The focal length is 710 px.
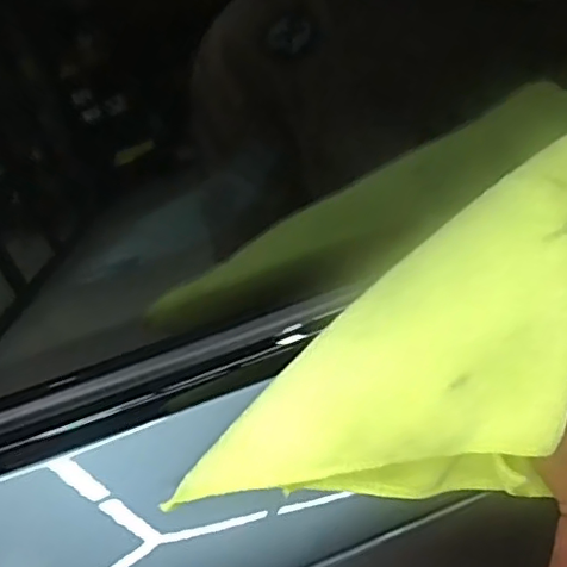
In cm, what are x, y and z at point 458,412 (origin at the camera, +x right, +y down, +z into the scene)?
(7.9, 5.8, 31.6)

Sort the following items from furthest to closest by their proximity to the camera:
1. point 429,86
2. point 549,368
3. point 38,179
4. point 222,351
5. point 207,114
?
1. point 38,179
2. point 207,114
3. point 429,86
4. point 222,351
5. point 549,368

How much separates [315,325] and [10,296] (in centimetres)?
144.2

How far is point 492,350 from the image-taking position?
1.030 ft

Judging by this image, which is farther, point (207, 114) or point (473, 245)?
point (207, 114)

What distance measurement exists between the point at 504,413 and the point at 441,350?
0.04 meters

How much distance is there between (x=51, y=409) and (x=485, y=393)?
217 millimetres

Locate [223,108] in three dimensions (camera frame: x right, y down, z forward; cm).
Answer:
(-4.6, -13.3, 55.6)

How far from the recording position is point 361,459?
1.056 feet

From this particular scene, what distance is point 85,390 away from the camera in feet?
1.21

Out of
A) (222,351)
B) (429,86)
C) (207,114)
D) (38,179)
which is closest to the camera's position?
(222,351)

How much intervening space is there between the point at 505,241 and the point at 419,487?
0.13 m

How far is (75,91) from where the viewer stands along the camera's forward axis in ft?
5.64

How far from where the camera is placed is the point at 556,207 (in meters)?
0.32

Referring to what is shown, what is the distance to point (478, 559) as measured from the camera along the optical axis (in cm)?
51.5

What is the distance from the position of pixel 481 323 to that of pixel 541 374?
3.5cm

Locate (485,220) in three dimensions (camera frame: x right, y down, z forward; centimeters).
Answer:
(9.5, -2.9, 33.4)

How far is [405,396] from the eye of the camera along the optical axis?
0.32 m

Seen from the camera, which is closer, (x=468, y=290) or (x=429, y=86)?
(x=468, y=290)

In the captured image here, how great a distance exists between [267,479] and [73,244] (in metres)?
1.57

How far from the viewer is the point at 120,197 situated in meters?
1.86

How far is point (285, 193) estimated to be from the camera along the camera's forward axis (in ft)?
1.93

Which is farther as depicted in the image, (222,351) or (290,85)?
(290,85)
